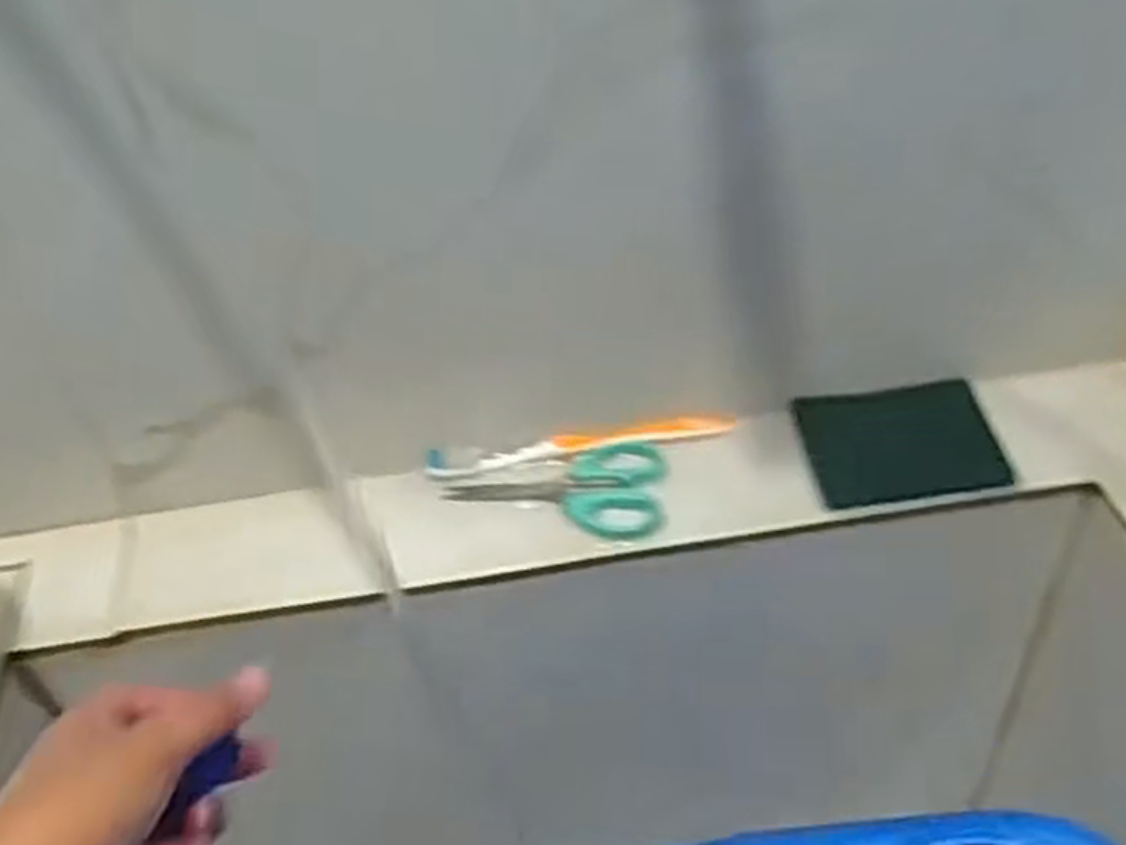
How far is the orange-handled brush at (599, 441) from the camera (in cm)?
65.3
